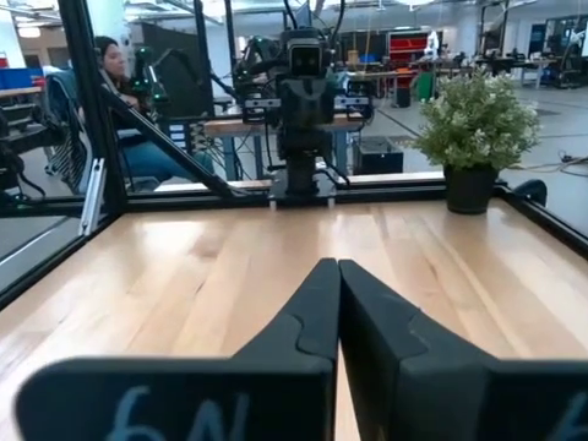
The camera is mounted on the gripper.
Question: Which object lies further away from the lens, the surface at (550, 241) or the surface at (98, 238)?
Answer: the surface at (98, 238)

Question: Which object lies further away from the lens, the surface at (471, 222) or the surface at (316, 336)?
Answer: the surface at (471, 222)

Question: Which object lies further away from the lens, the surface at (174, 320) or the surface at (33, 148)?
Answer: the surface at (33, 148)

